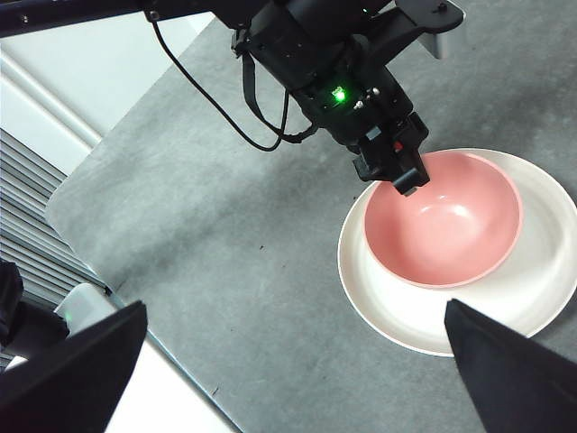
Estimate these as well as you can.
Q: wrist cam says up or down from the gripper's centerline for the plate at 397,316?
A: down
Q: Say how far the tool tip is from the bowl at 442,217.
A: approximately 0.303 m
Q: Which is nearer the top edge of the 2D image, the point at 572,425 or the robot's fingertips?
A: the robot's fingertips
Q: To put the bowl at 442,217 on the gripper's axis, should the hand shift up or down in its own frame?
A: down
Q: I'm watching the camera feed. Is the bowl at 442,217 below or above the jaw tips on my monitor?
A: above
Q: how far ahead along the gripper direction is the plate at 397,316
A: approximately 0.199 m
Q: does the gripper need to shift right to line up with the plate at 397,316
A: yes
